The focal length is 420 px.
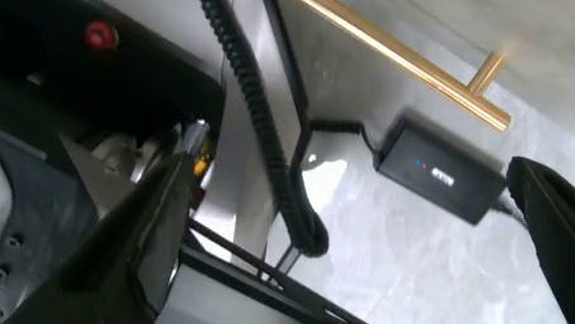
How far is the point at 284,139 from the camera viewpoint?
0.448 metres

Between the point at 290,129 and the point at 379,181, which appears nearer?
the point at 290,129

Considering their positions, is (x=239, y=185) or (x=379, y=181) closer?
(x=239, y=185)

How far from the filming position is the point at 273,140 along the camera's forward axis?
17.08 inches

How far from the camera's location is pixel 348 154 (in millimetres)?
683

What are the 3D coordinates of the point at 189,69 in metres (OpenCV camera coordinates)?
(-0.098, -0.094, 0.431)

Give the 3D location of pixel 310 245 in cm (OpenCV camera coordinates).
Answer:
(2.9, 9.9, 48.8)

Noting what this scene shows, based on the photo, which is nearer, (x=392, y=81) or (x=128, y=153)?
(x=128, y=153)

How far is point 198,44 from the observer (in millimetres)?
419

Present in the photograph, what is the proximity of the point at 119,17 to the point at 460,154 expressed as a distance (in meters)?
0.502

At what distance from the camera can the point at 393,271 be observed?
74.5 cm

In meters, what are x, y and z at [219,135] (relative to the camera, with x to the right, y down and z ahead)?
(-0.069, -0.027, 0.439)

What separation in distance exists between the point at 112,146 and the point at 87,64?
141 millimetres

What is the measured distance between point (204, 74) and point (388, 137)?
337mm

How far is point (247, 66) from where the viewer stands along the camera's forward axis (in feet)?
1.328

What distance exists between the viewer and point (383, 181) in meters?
0.694

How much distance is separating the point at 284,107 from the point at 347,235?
36.8 cm

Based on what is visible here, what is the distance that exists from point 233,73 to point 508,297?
2.199 feet

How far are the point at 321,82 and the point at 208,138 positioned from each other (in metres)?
0.259

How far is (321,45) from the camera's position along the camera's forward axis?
0.627 m

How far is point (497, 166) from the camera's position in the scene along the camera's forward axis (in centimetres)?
65.3
